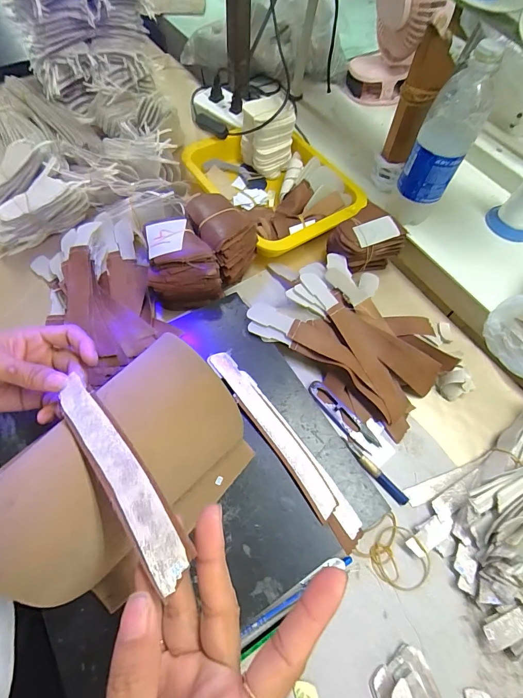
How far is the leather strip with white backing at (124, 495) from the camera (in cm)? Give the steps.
Opposite edges: (70, 375), (179, 581)
Actual span parallel to the image plane: about 14.0 cm
Span in pixels = sqrt((179 - 70)^2 + (581 - 375)^2) = 233 px
Focal length: about 350 px
Distance = focal length * actual span / span in pixels = 350 * 14.0 / 233 = 21.0 cm
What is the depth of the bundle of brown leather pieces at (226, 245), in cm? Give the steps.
Opposite edges: (194, 195), (239, 281)
Actual span parallel to the image plane: about 12.8 cm
Span in pixels = sqrt((239 - 194)^2 + (281 - 195)^2) = 97 px
Distance = focal length * actual span / span in pixels = 350 * 12.8 / 97 = 46.2 cm
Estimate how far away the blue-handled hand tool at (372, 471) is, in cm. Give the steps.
Opposite edges: (344, 439), (406, 505)
Actual span parallel to the image plane: about 9.6 cm
Span in pixels = sqrt((406 - 344)^2 + (505 - 439)^2) = 91 px
Distance = focal length * actual span / span in pixels = 350 * 9.6 / 91 = 36.9 cm
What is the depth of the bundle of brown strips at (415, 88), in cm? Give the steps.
Opposite edges: (446, 38), (385, 160)
Actual span parallel to the image plane: about 17.3 cm
Span in pixels = sqrt((446 - 385)^2 + (160 - 38)^2) = 136 px
Distance = focal length * actual span / span in pixels = 350 * 17.3 / 136 = 44.5 cm
